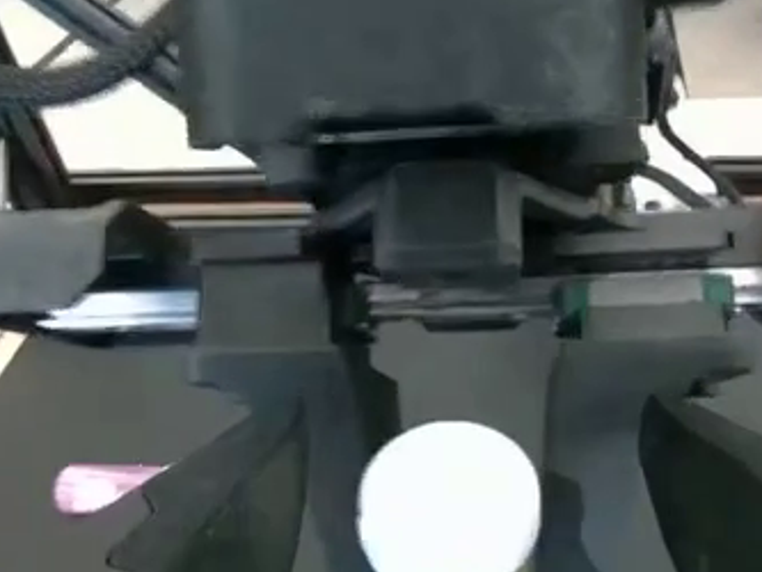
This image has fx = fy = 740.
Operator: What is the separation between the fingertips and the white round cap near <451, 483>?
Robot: Measured at the fingertips, my distance to the white round cap near <451, 483> is 0.011 m.
